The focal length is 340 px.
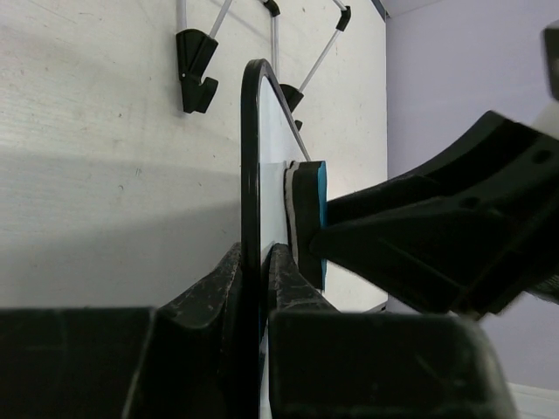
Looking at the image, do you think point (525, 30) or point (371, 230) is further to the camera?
point (525, 30)

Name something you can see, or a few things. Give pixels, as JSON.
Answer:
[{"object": "wire stand", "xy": [196, 56]}]

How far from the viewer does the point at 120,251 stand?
26.2 cm

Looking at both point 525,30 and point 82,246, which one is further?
point 525,30

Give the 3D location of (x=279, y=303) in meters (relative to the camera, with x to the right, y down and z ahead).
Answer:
(0.002, 0.022, 0.082)

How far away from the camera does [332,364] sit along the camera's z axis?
30 millimetres

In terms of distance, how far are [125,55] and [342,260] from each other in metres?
0.23

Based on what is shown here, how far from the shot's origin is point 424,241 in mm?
175

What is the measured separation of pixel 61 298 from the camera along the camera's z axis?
0.23m

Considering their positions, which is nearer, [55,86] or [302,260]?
[302,260]

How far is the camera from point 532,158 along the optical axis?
0.503 ft

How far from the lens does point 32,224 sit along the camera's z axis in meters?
0.21

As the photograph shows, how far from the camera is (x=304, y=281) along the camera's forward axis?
9.8 centimetres

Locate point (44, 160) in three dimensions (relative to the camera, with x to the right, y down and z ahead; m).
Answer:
(-0.148, -0.034, 0.221)

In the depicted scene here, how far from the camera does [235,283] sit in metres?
0.10

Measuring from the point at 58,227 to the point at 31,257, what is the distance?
0.03m

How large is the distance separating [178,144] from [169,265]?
0.357ft

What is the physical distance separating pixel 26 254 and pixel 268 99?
184mm
